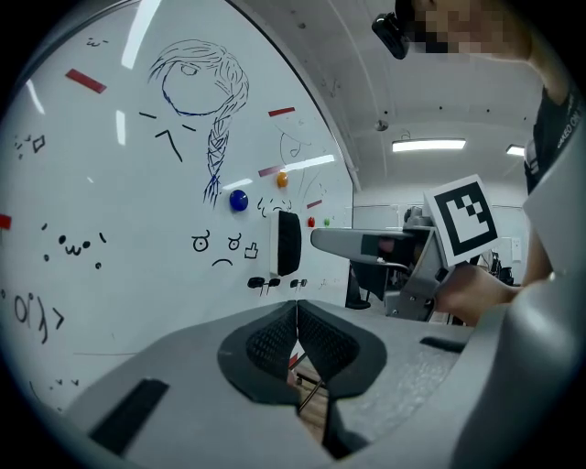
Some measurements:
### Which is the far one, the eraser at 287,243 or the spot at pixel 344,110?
the spot at pixel 344,110

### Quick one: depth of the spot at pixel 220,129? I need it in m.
0.150 m

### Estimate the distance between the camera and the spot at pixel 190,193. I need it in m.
0.131 m

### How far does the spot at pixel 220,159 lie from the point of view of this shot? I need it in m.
0.157 m

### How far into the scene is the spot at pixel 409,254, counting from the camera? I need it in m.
0.105 m

